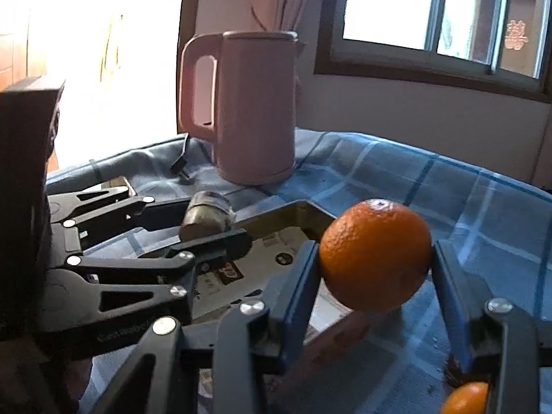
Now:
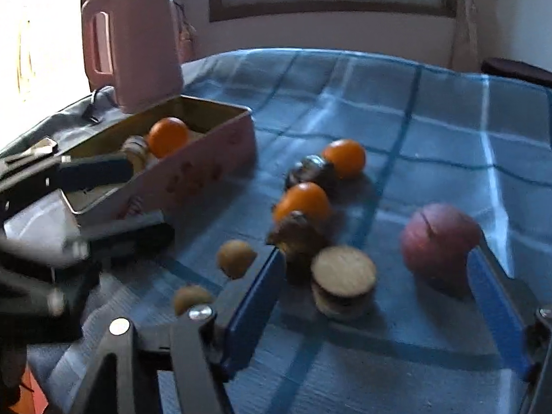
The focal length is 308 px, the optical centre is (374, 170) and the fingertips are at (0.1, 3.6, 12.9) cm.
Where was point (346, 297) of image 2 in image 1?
out of view
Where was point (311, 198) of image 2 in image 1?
[483, 404]
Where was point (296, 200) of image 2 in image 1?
[471, 405]
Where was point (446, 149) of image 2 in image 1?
out of view
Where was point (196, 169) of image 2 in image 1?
[346, 337]
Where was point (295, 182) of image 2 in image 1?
[462, 373]
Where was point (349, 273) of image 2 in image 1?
out of view
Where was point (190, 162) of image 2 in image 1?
[343, 332]
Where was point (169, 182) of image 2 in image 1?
[318, 355]
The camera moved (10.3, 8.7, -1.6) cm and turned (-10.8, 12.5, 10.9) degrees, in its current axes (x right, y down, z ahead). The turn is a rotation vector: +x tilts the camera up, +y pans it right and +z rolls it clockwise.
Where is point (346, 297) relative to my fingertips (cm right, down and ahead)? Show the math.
Same point in image 1: out of view, so can't triangulate
Depth: about 14.0 cm
Right of the camera: about -1.3 cm
Down from the camera: about 6.2 cm
From the fingertips = (right, down, depth) - fingertips = (-1.3, 6.2, 14.0) - (0.1, 3.6, 12.9) = (-1.4, 2.6, 1.1) cm
Between the fingers? no
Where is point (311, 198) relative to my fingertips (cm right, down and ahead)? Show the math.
Same point in image 1: (483, 404)
Lens distortion: too large to triangulate
Depth: about 19.9 cm
Right of the camera = (x - centre x) * depth / focal length = (311 - 374) * 19.9 / 308 = -4.1 cm
Down from the camera = (y - centre y) * depth / focal length = (198 - 170) * 19.9 / 308 = 1.8 cm
From the fingertips = (right, down, depth) - fingertips = (-4.1, 1.8, 19.9) - (0.1, 3.6, 12.9) = (-4.2, -1.8, 7.0) cm
Between the fingers? no
